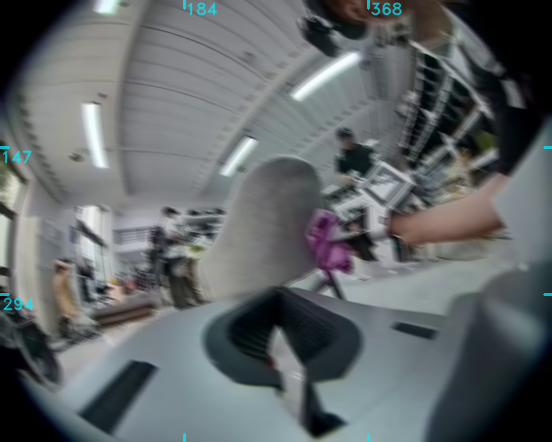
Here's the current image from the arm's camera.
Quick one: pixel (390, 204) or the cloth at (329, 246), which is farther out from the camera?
cloth at (329, 246)
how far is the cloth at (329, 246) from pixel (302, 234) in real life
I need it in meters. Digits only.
0.061
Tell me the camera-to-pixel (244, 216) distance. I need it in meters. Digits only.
0.245
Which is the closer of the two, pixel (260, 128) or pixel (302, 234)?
pixel (302, 234)
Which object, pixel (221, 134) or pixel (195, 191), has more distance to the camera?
pixel (195, 191)
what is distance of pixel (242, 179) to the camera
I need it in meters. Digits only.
0.250
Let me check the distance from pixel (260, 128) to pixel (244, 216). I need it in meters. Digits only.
2.944
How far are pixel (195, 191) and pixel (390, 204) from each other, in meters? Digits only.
4.435
